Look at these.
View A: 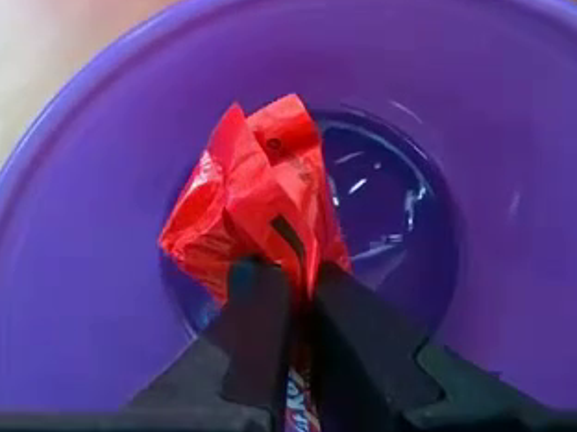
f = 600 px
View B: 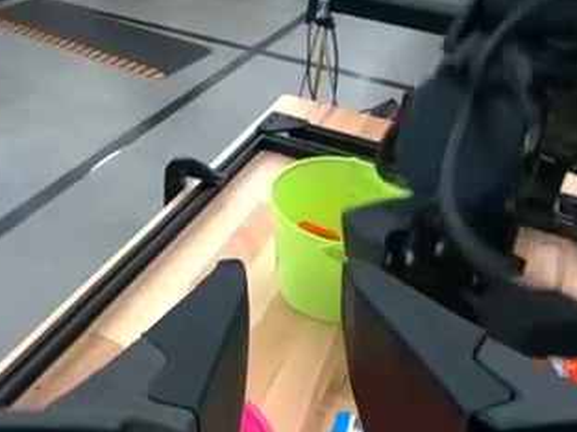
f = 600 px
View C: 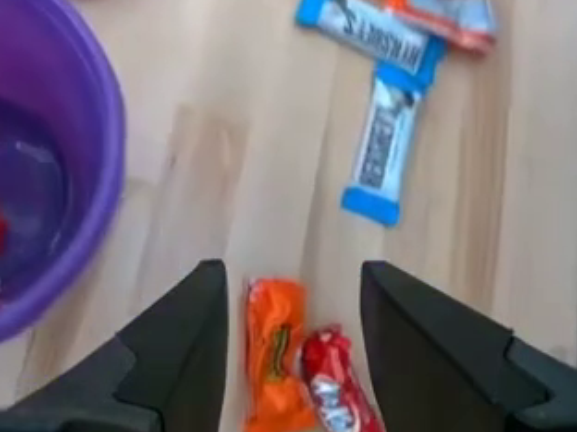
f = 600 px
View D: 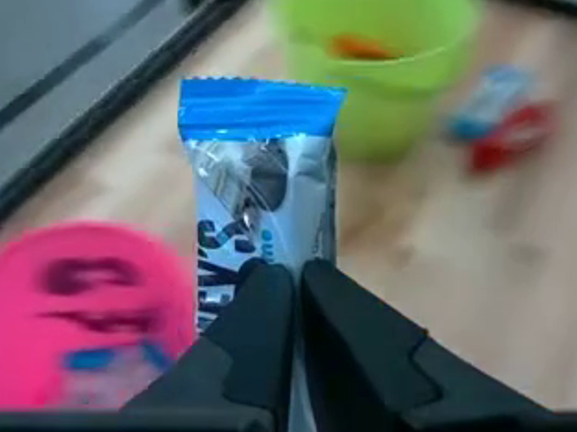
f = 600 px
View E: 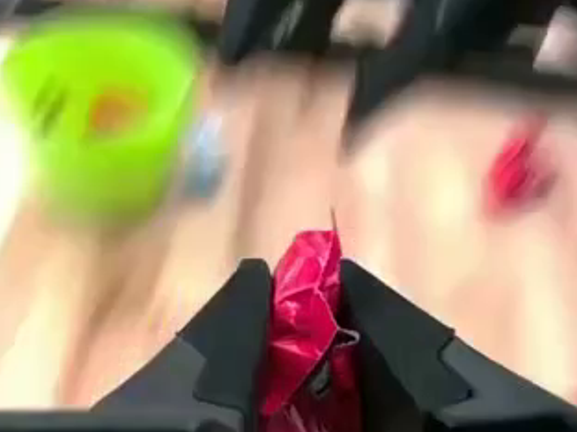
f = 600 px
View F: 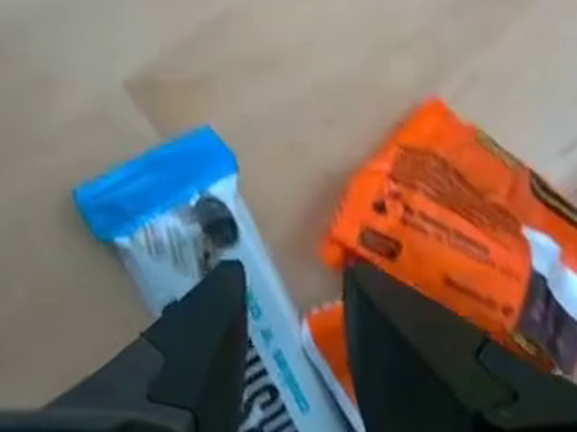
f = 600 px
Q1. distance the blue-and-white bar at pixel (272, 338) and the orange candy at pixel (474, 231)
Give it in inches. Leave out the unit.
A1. 2.1

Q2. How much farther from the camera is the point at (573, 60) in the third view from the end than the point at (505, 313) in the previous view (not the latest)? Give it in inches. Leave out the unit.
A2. 2.9

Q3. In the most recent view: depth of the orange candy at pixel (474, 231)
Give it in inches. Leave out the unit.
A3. 5.6

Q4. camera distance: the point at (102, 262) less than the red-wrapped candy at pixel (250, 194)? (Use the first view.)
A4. No

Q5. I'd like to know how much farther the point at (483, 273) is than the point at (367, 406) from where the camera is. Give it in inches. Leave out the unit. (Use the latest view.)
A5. 1.8

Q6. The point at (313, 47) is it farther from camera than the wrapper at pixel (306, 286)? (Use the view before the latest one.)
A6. Yes

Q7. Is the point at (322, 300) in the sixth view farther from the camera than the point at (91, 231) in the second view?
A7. No

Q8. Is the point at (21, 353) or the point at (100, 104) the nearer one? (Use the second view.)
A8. point at (21, 353)

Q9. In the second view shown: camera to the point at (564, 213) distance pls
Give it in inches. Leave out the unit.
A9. 30.6

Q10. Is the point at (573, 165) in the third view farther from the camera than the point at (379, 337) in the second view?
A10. Yes

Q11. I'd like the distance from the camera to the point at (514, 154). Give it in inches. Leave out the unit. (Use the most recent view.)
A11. 6.5

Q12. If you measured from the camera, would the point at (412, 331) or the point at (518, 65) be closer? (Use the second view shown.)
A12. point at (412, 331)

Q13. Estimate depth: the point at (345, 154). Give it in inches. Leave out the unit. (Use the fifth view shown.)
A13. 22.9

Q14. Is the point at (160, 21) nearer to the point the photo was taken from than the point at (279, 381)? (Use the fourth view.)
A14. No

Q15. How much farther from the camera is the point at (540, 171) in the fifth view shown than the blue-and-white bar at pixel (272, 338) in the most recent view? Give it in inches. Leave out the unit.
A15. 17.7

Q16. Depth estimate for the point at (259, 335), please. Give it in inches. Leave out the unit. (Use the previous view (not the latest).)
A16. 3.0

